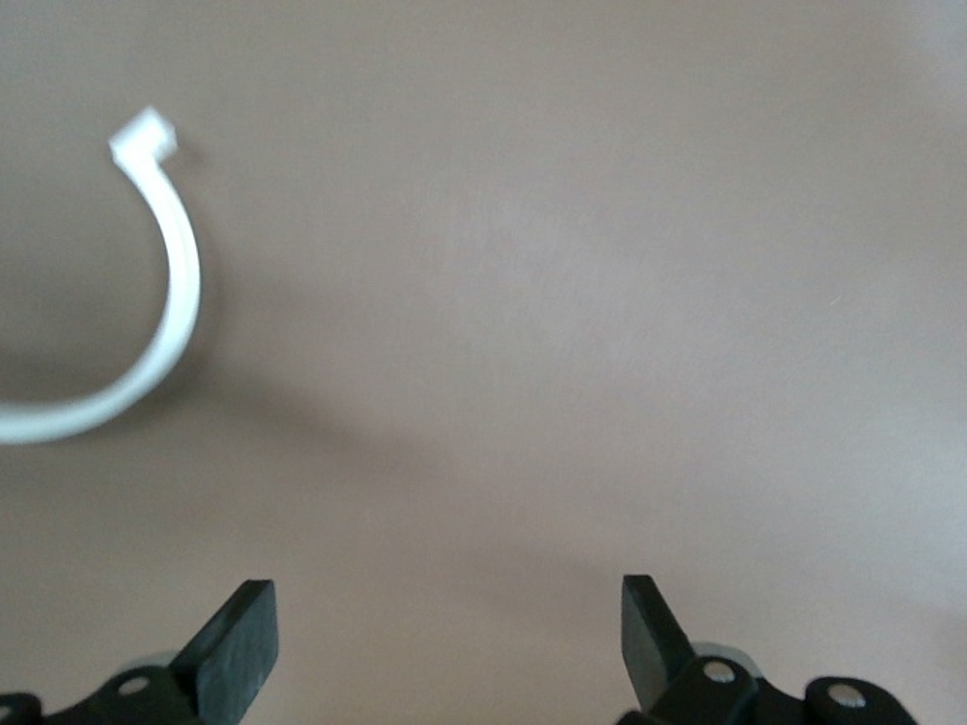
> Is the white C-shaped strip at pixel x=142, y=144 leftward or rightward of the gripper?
From what I can see, left.
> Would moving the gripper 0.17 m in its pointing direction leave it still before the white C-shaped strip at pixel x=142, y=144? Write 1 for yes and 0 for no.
0
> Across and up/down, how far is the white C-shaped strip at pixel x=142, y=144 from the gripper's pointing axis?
It's 0.151 m left and 0.157 m up.
